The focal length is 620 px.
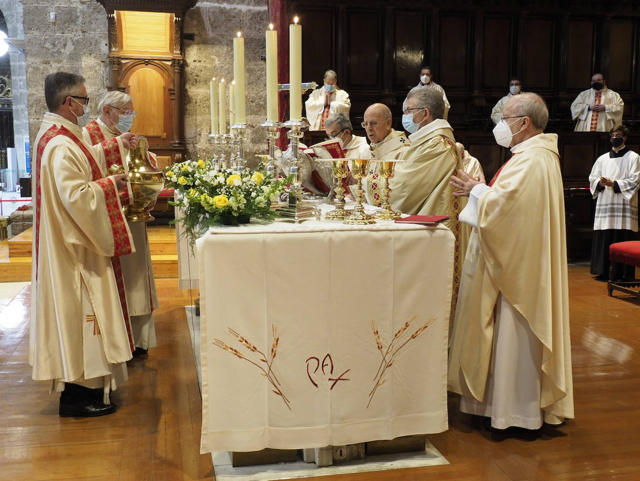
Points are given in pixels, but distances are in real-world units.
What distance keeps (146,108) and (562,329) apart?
26.8 ft

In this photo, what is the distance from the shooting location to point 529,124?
3.03m

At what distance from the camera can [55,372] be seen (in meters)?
3.16

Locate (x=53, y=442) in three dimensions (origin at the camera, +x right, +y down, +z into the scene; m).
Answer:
(-1.30, 0.98, 3.03)

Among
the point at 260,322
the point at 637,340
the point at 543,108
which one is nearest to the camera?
the point at 260,322

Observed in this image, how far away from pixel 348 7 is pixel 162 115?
11.2ft

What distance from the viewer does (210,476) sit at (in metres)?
2.67

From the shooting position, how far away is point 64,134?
313 centimetres

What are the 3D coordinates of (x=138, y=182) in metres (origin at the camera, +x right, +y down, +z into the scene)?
(-1.04, -0.33, 3.57)

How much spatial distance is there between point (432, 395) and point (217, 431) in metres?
0.96

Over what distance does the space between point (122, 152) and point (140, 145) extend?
0.42 ft

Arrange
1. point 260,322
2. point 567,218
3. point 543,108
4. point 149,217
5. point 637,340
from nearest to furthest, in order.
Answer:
point 260,322, point 543,108, point 149,217, point 637,340, point 567,218

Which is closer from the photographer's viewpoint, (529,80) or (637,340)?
(637,340)

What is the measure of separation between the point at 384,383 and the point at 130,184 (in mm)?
1833

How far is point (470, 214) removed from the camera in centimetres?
303

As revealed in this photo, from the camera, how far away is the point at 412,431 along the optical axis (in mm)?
2773

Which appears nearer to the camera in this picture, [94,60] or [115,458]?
[115,458]

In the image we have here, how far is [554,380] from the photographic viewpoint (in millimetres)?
2955

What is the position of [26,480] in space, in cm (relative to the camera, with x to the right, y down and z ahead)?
(-125, 102, 265)

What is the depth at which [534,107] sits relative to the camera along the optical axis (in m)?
3.01

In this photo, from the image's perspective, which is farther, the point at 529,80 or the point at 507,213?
the point at 529,80

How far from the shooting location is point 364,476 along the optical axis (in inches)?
105

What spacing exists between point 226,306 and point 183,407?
1.24 meters
